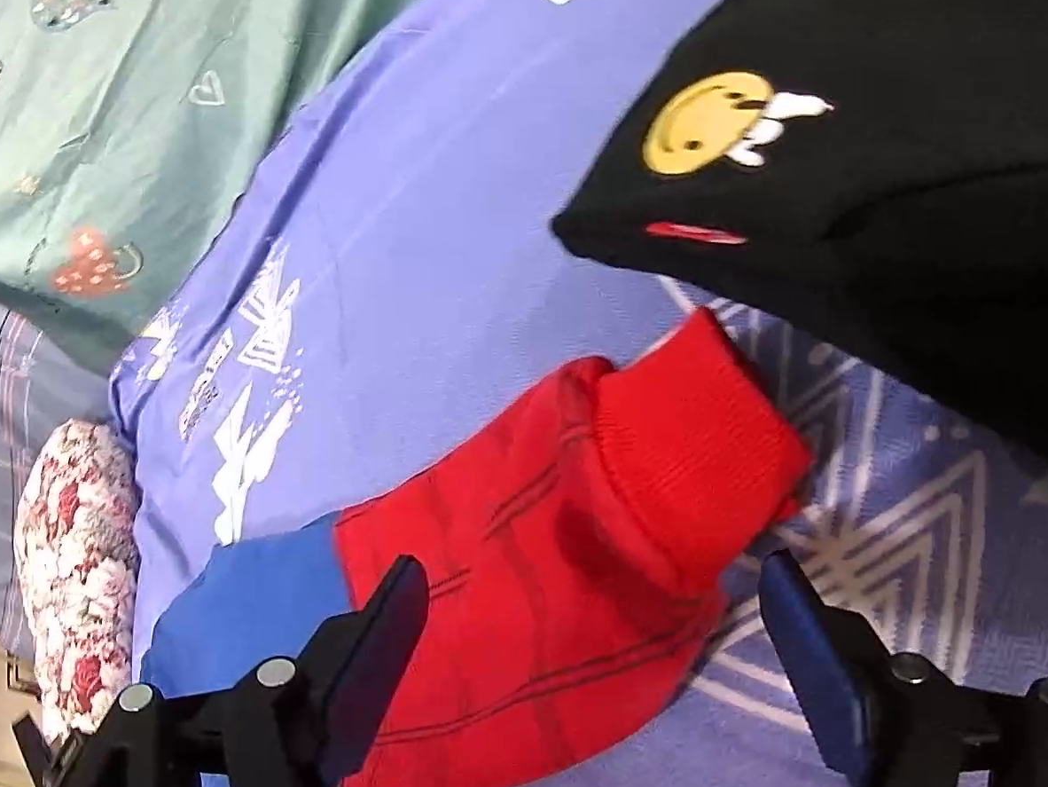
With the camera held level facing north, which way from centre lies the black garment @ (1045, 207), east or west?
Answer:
east
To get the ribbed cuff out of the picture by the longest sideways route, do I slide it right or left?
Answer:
left
